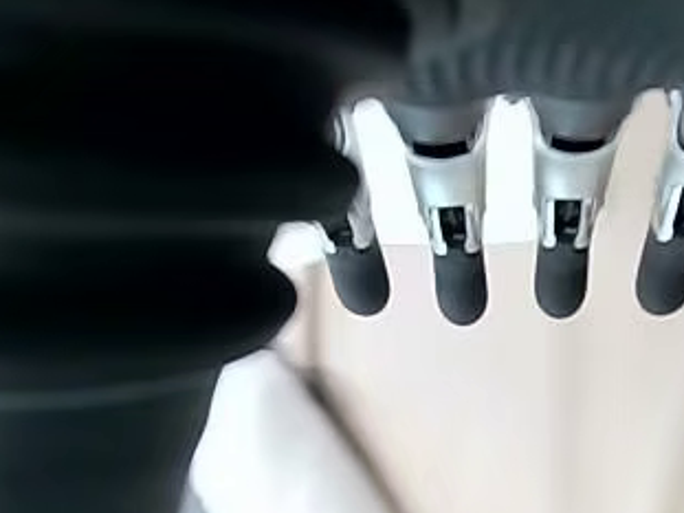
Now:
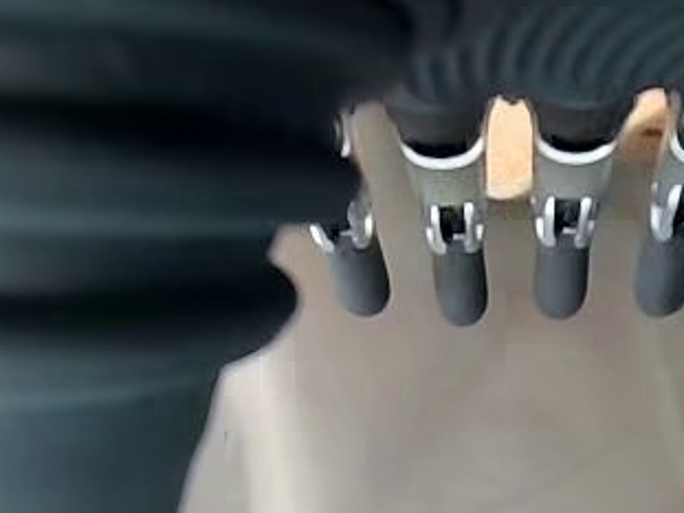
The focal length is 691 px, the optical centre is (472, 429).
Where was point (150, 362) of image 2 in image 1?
on the gripper
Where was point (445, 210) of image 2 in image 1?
on the gripper
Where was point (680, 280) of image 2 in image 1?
on the gripper
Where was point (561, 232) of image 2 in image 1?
on the gripper
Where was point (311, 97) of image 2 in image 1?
on the gripper
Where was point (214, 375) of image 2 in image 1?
on the gripper
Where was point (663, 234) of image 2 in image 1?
on the gripper
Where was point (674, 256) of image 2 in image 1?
on the gripper
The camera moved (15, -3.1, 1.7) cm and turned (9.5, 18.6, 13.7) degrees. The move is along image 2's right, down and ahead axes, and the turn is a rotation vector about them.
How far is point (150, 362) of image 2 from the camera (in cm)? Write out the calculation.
Match in image 1: it moves with the camera, so can't triangulate
Estimated depth ≈ 5.5 cm
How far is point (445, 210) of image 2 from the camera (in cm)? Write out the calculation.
Match in image 1: it moves with the camera, so can't triangulate
Estimated depth ≈ 14.9 cm
